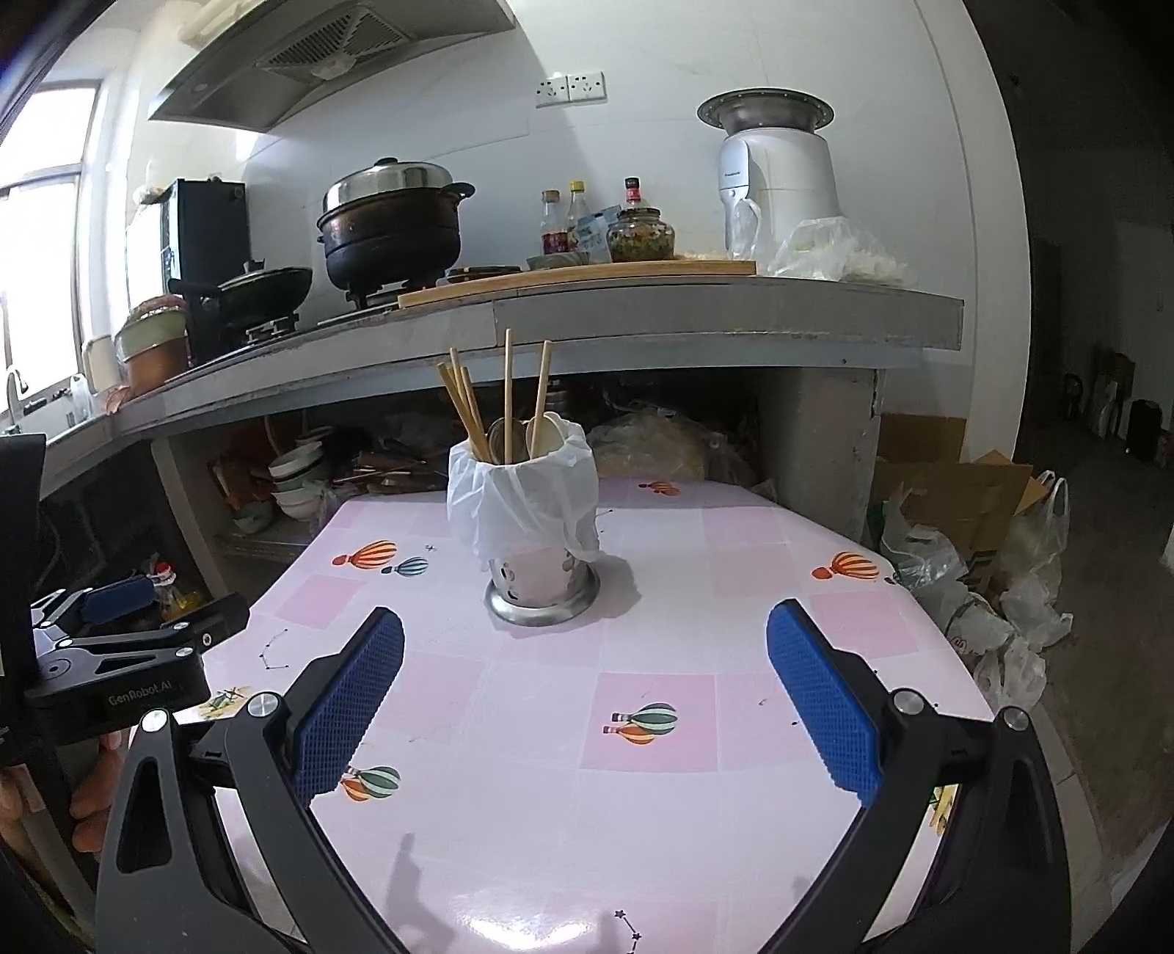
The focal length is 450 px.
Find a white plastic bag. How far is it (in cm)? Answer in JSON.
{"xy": [532, 505], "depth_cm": 36.5}
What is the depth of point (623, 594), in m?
0.451
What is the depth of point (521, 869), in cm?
20.0
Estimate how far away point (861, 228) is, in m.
0.488
